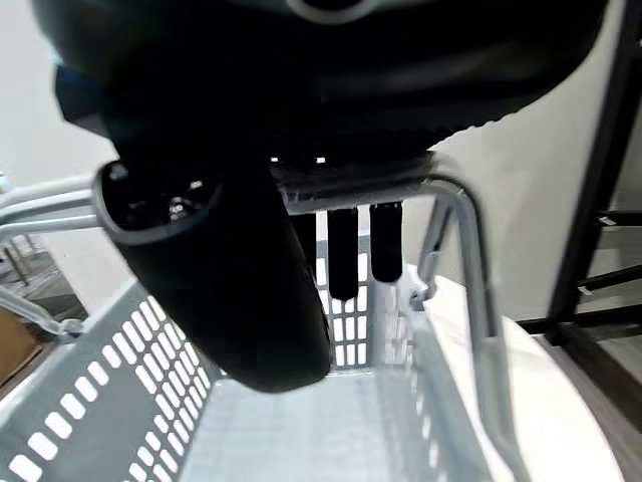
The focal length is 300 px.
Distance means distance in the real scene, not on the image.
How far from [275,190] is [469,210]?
0.053m

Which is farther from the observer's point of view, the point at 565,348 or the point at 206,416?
the point at 565,348

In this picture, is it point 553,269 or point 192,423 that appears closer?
point 192,423

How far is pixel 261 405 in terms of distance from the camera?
39.7 cm

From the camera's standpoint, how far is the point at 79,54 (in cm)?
4.4

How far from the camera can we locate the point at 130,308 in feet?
0.889

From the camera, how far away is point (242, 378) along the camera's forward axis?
7.6 centimetres

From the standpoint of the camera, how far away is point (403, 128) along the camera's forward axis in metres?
0.059

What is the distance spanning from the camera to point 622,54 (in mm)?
506

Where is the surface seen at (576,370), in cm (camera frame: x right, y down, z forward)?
(66.7, 30.9, 78.2)

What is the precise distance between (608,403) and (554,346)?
169 millimetres

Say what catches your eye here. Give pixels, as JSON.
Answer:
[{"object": "raised handle", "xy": [465, 252]}]

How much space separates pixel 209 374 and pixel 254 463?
0.124 m

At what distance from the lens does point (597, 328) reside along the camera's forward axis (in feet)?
2.689

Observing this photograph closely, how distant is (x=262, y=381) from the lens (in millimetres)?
77

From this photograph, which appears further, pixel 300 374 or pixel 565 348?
pixel 565 348

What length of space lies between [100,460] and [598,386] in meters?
1.010

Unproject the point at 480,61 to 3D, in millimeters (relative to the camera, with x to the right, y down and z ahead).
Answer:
(26, -31, 49)
